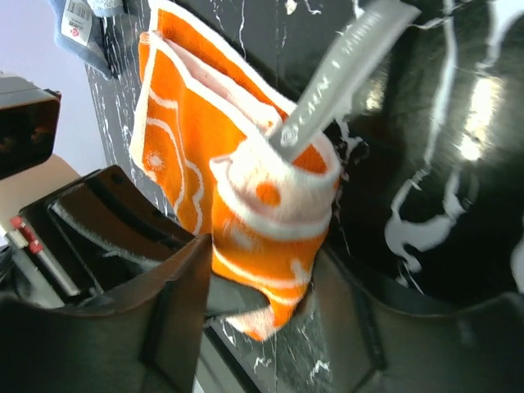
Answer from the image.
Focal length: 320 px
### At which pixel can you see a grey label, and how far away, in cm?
<344, 74>, 10 centimeters

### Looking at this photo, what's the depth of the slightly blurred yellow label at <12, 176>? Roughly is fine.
I can't spot any slightly blurred yellow label.

